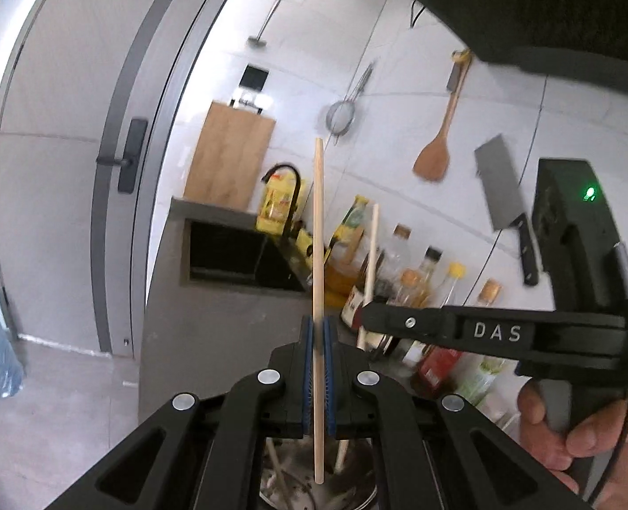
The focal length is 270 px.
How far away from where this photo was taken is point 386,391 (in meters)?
0.073

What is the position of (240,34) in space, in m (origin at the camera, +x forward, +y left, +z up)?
(0.719, 0.270, 0.791)

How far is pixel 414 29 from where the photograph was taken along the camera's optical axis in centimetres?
65.0

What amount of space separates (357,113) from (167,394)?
0.993m

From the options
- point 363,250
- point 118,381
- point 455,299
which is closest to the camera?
point 455,299

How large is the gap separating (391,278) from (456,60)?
56.8 cm

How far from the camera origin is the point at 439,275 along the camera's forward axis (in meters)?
0.532

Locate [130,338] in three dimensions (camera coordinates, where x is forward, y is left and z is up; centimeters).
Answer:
(110.5, 92.1, -41.4)

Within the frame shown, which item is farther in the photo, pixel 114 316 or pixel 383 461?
pixel 114 316

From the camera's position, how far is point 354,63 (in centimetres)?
92.1

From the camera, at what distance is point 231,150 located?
906mm

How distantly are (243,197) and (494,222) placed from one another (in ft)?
2.793

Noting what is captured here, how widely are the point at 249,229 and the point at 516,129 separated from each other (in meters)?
0.907

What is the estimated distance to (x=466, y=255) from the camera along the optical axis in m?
0.485

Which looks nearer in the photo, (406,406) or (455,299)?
(406,406)

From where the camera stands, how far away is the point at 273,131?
0.952m

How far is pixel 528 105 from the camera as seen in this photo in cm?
35.6
